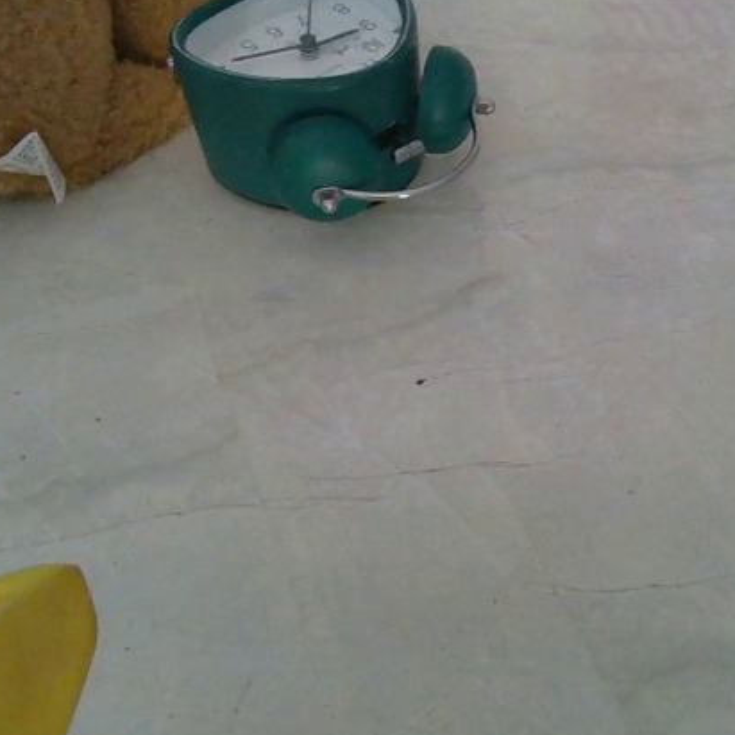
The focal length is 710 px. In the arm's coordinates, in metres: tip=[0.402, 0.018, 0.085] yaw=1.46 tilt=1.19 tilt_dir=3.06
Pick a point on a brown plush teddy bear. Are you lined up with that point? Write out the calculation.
Brown plush teddy bear: pixel (6, 29)
Going straight down, the gripper lands at: (462, 731)
Gap right in the image: about -0.138 m
Gap up in the image: about 0.185 m
Image right, in the arm's axes = (cos(yaw), sin(yaw)) = (cos(1.46), sin(1.46)) = (0.111, 0.994)
Image up, in the arm's axes = (-sin(yaw), cos(yaw)) = (-0.994, 0.111)
Move = gap right * image right + gap up * image up = -0.138 * (0.111, 0.994) + 0.185 * (-0.994, 0.111) = (-0.199, -0.117) m
New position = tip + move = (0.402, 0.018) + (-0.199, -0.117) = (0.203, -0.099) m
Distance to move = sqrt((-0.199)^2 + (-0.117)^2) = 0.231 m
Lined up (within 0.02 m)? 0.231 >= 0.02, so no
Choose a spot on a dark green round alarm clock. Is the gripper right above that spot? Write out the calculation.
Dark green round alarm clock: pixel (317, 109)
Going straight down, the gripper lands at: (462, 731)
Gap right in the image: about -0.039 m
Gap up in the image: about 0.162 m
Image right, in the arm's axes = (cos(yaw), sin(yaw)) = (cos(1.46), sin(1.46)) = (0.111, 0.994)
Image up, in the arm's axes = (-sin(yaw), cos(yaw)) = (-0.994, 0.111)
Move = gap right * image right + gap up * image up = -0.039 * (0.111, 0.994) + 0.162 * (-0.994, 0.111) = (-0.165, -0.021) m
New position = tip + move = (0.402, 0.018) + (-0.165, -0.021) = (0.237, -0.003) m
Distance to move = sqrt((-0.165)^2 + (-0.021)^2) = 0.166 m
Lined up (within 0.02 m)? 0.166 >= 0.02, so no
